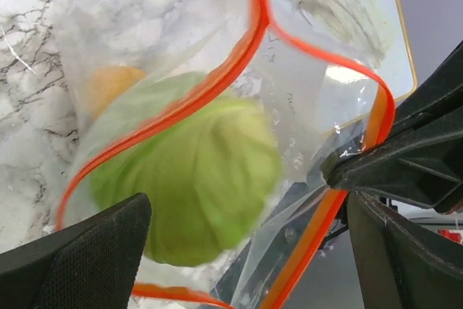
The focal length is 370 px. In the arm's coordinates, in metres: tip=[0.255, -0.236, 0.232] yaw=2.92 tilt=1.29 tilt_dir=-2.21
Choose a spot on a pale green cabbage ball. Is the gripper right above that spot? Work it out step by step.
Pale green cabbage ball: at (192, 179)
Spot straight below the gripper: (181, 203)
Offset right in the picture ≈ 0.002 m
Offset up in the picture ≈ 0.011 m
Picture right, in the arm's axes = (cos(yaw), sin(yaw)) = (cos(2.92), sin(2.92)) = (-0.976, 0.220)
Picture up, in the arm's axes = (-sin(yaw), cos(yaw)) = (-0.220, -0.976)
Move = offset right * picture right + offset up * picture up = 0.002 * (-0.976, 0.220) + 0.011 * (-0.220, -0.976) = (-0.004, -0.010) m
Goal = tip + move = (0.255, -0.236) + (-0.004, -0.010) = (0.251, -0.246) m
Distance to move = sqrt((-0.004)^2 + (-0.010)^2) = 0.011 m
Lined up (within 0.02 m)? 0.011 < 0.02, so yes
